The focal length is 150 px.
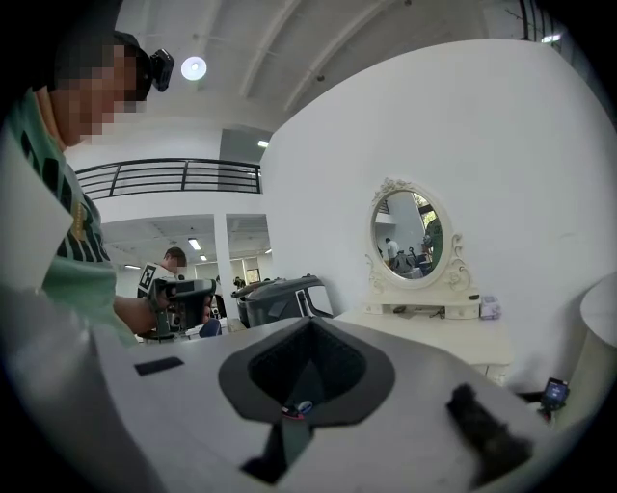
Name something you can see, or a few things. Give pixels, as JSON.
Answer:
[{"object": "table", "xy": [439, 323]}]

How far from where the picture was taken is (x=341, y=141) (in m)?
1.146

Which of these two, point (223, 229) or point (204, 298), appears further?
point (223, 229)

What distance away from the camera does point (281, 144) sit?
214.2 centimetres

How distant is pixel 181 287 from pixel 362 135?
1.396 metres

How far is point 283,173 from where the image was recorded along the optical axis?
2.076 m

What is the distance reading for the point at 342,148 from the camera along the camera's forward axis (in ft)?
3.761

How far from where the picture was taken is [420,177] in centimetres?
69.7

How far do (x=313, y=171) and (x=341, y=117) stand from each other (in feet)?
2.034

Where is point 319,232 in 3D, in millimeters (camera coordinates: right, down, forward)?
(101, -139, 1500)

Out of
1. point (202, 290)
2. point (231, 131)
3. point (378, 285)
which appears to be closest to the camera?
point (202, 290)

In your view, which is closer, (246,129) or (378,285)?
(378,285)

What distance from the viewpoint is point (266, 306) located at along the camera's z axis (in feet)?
3.088

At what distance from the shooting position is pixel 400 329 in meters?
0.618

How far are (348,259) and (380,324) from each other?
1.944ft

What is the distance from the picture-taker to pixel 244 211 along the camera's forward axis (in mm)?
2614

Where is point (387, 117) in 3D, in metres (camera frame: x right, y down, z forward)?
(0.563, -0.935, 0.787)

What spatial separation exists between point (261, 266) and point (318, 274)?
481.0 centimetres
